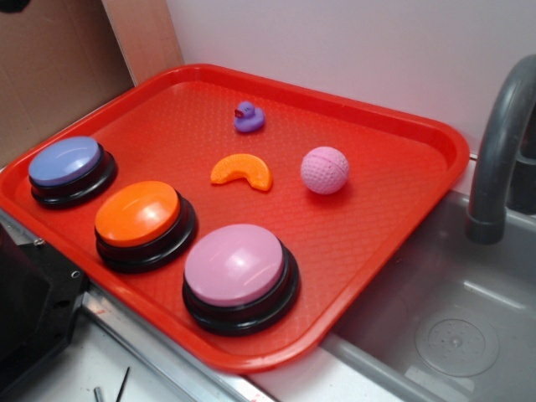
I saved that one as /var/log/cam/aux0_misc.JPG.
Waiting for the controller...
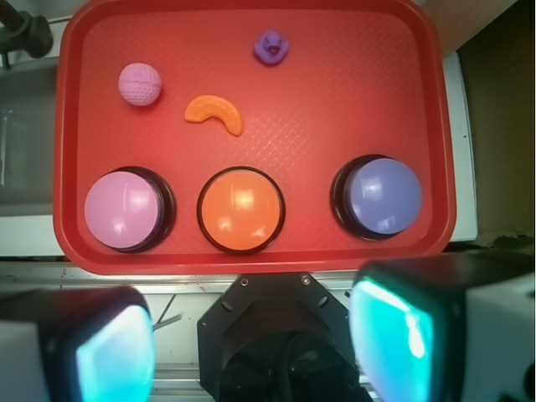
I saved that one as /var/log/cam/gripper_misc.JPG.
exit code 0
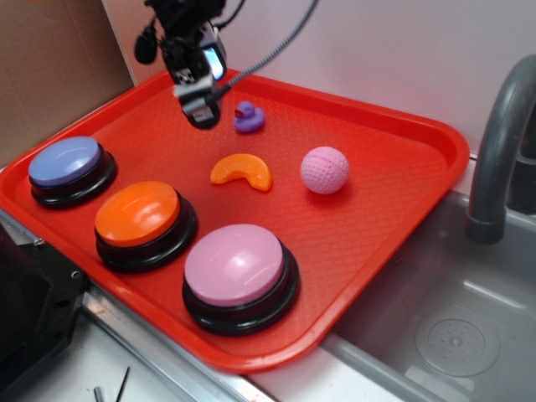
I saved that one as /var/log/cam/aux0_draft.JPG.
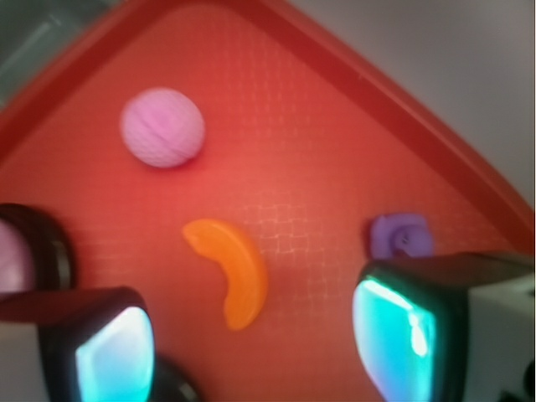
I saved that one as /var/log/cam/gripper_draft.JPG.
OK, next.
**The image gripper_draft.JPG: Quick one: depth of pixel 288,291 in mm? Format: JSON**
{"result_mm": 144}

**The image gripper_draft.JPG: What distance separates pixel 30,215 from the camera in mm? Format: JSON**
{"result_mm": 138}

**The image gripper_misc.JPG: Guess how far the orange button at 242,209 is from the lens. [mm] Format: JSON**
{"result_mm": 245}

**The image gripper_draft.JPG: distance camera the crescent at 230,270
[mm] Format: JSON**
{"result_mm": 135}

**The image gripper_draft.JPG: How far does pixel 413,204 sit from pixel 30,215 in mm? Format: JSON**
{"result_mm": 210}

